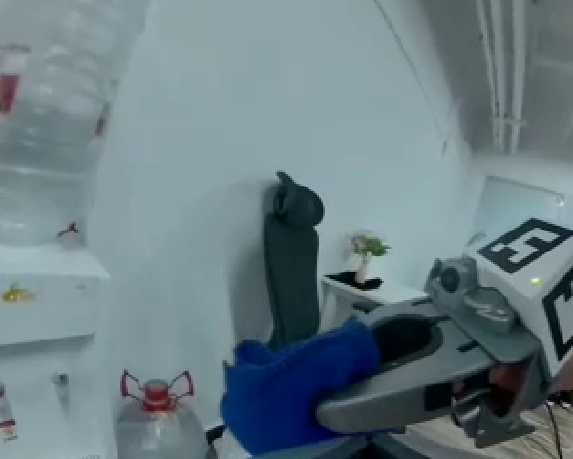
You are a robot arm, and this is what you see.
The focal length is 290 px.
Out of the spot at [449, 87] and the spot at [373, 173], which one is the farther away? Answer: the spot at [449, 87]
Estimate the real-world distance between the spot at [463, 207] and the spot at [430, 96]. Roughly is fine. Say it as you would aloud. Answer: two hundred twenty-two centimetres
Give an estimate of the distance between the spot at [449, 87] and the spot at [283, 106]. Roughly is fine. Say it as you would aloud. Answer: two hundred twenty-three centimetres
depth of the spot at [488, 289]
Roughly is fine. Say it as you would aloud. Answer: fifteen centimetres
